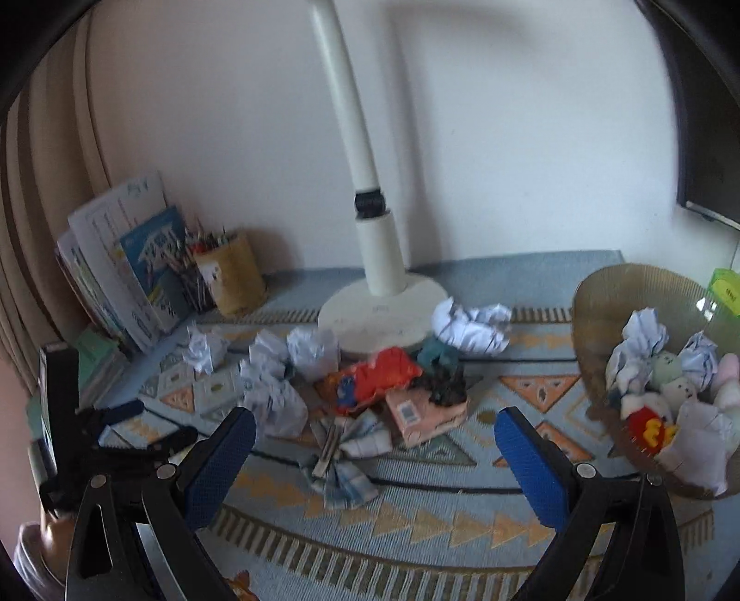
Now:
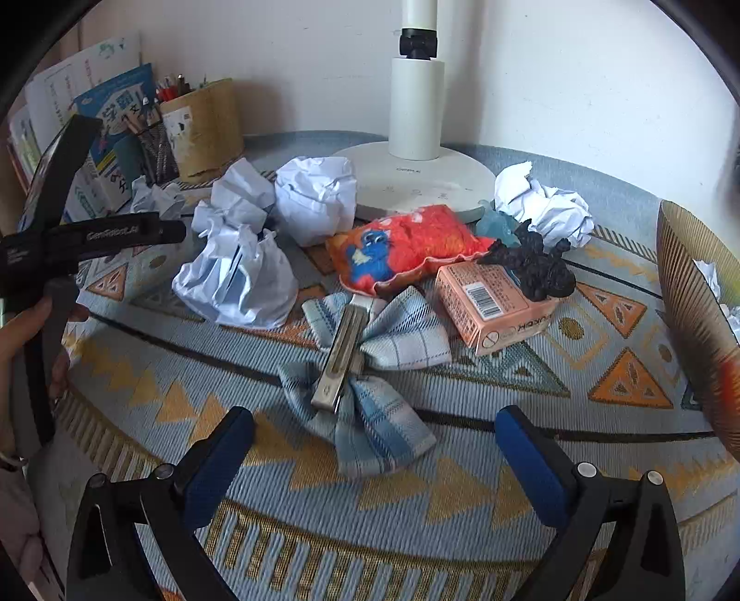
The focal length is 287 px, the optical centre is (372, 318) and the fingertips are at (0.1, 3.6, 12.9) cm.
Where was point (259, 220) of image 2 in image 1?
[281, 370]
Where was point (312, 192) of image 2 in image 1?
[309, 353]
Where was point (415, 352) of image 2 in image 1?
[369, 447]
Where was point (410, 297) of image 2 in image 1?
[367, 415]
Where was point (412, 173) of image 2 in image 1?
[383, 311]
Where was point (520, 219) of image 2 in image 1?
[451, 343]
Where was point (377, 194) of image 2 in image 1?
[356, 338]
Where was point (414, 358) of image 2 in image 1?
[369, 450]
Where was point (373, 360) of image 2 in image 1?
[346, 453]
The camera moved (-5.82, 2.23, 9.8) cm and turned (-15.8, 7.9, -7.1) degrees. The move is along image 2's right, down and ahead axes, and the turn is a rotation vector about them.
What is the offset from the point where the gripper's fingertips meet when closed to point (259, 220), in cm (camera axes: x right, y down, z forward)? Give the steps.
Match in image 1: (281, 370)
Lens distortion: too large to triangulate
Depth by eye ≈ 13.6 cm
Right of the camera ≈ -5.9 cm
Down from the camera ≈ -5.2 cm
From the fingertips = (right, down, depth) - fingertips = (-5.9, -5.2, 13.6) - (0.1, 3.6, 12.9) = (-6.0, -8.8, 0.7) cm
Between the fingers? no
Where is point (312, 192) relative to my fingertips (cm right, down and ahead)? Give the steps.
Match in image 1: (309, 353)
Lens distortion: too large to triangulate
Depth by eye ≈ 14.3 cm
Right of the camera ≈ -3.3 cm
Down from the camera ≈ -6.9 cm
From the fingertips = (right, down, depth) - fingertips = (-3.3, -6.9, 14.3) - (0.1, 3.6, 12.9) = (-3.4, -10.5, 1.4) cm
Between the fingers? no
